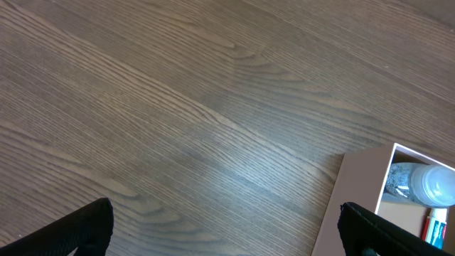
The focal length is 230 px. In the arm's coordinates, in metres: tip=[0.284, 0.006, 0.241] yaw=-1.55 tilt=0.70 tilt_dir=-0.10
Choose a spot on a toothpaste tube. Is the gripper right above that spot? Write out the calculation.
Toothpaste tube: at (434, 235)
Where the gripper would land: (209, 192)
Gap right in the picture ≈ 0.326 m
Gap up in the picture ≈ -0.056 m
Picture right, in the arm's axes = (cos(yaw), sin(yaw)) = (cos(-1.55), sin(-1.55)) = (0.021, -1.000)
Picture up, in the arm's axes = (-sin(yaw), cos(yaw)) = (1.000, 0.021)
Move = gap right * picture right + gap up * picture up = 0.326 * (0.021, -1.000) + (-0.056) * (1.000, 0.021) = (-0.049, -0.327) m
Target = tip + move = (0.284, 0.006) + (-0.049, -0.327) = (0.235, -0.321) m
Length of the move = sqrt((-0.049)^2 + (-0.327)^2) = 0.331 m
Lined up (within 0.02 m)? 0.331 >= 0.02, so no
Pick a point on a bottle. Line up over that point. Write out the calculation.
Bottle: at (421, 183)
Where the gripper would land: (209, 192)
Gap right in the picture ≈ 0.218 m
Gap up in the picture ≈ 0.014 m
Picture right, in the arm's axes = (cos(yaw), sin(yaw)) = (cos(-1.55), sin(-1.55)) = (0.021, -1.000)
Picture up, in the arm's axes = (-sin(yaw), cos(yaw)) = (1.000, 0.021)
Move = gap right * picture right + gap up * picture up = 0.218 * (0.021, -1.000) + 0.014 * (1.000, 0.021) = (0.019, -0.218) m
Target = tip + move = (0.284, 0.006) + (0.019, -0.218) = (0.303, -0.212) m
Length of the move = sqrt(0.019^2 + (-0.218)^2) = 0.219 m
Lined up before moving (within 0.02 m)? 0.219 >= 0.02, so no
